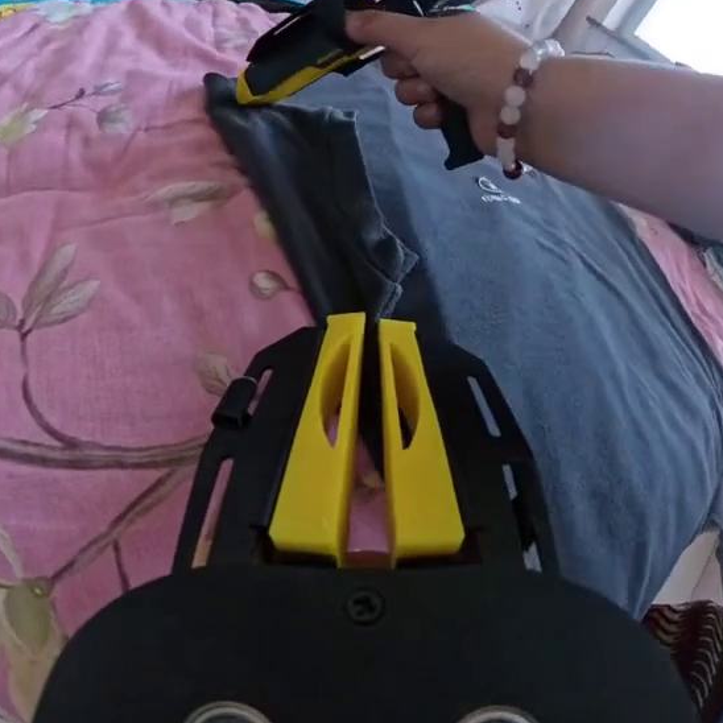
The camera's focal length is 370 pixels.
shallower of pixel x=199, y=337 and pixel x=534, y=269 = pixel x=199, y=337
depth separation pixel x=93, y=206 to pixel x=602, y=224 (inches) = 8.3
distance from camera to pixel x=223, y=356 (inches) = 6.0
